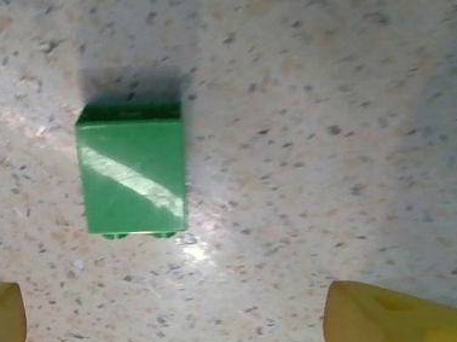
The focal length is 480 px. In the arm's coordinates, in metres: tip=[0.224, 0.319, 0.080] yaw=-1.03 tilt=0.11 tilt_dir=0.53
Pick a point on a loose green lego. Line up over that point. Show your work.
Loose green lego: at (132, 168)
Where the gripper would land: (172, 184)
Error right in the image ≈ -0.013 m
Error up in the image ≈ 0.005 m
Image right, in the arm's axes = (cos(yaw), sin(yaw)) = (cos(-1.03), sin(-1.03)) = (0.515, -0.857)
Image up, in the arm's axes = (-sin(yaw), cos(yaw)) = (0.857, 0.515)
Move = error right * image right + error up * image up = -0.013 * (0.515, -0.857) + 0.005 * (0.857, 0.515) = (-0.002, 0.014) m
Target = tip + move = (0.224, 0.319) + (-0.002, 0.014) = (0.222, 0.333) m
Length of the move = sqrt((-0.002)^2 + 0.014^2) = 0.014 m
Lined up already (within 0.02 m)? 0.014 < 0.02, so yes
